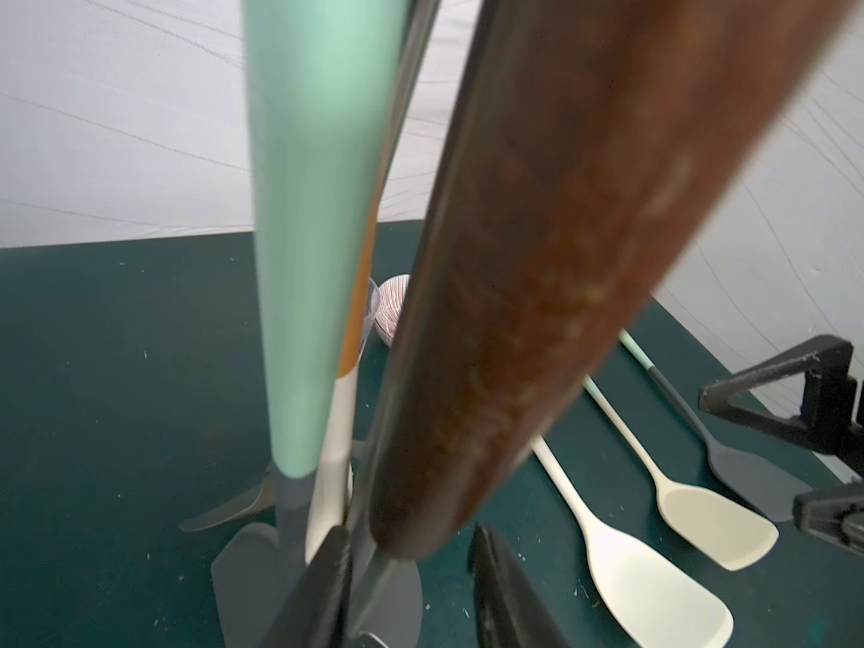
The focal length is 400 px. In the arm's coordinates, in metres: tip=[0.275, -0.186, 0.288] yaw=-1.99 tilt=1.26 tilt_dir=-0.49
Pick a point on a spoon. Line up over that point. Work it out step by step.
Spoon: pixel (677, 620)
Spot straight below the gripper: (414, 549)
Gap right in the image ≈ 0.274 m
Gap up in the image ≈ 0.039 m (as if seen from straight overhead; perspective puts the point's pixel below the landing spot)
Image right, in the arm's axes = (cos(yaw), sin(yaw)) = (cos(-1.99), sin(-1.99)) = (-0.407, -0.913)
Image up, in the arm's axes = (-sin(yaw), cos(yaw)) = (0.913, -0.407)
Move = gap right × image right + gap up × image up = 0.274 × (-0.407, -0.913) + 0.039 × (0.913, -0.407) = (-0.076, -0.266) m
Target = tip + move = (0.275, -0.186) + (-0.076, -0.266) = (0.199, -0.452) m
Length of the move = √((-0.076)² + (-0.266)²) = 0.277 m
Already lined up (within 0.02 m)? 0.277 ≥ 0.02, so no
